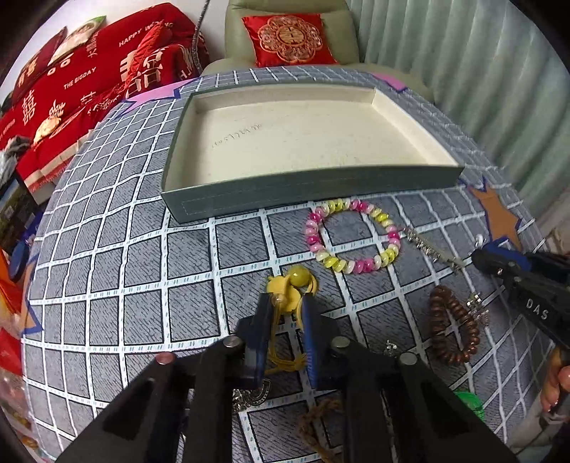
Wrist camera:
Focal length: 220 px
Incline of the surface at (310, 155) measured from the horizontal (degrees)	1°
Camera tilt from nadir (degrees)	34°
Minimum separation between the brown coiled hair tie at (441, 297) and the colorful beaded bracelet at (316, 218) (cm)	3.7 cm
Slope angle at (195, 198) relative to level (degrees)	90°
